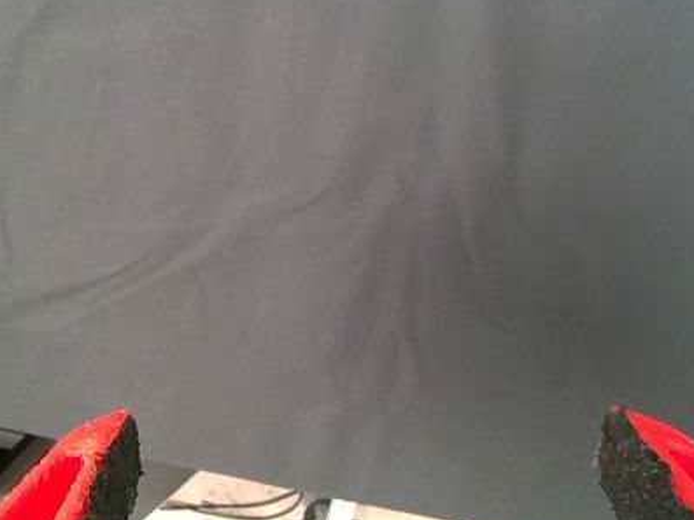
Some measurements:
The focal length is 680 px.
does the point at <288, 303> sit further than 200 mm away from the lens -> yes
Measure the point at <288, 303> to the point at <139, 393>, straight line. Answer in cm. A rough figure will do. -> 8 cm
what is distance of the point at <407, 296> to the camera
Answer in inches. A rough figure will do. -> 11 in
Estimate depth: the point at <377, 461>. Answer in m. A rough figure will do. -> 0.30 m
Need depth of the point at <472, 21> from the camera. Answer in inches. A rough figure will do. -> 9 in
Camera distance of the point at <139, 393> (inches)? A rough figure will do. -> 11 in
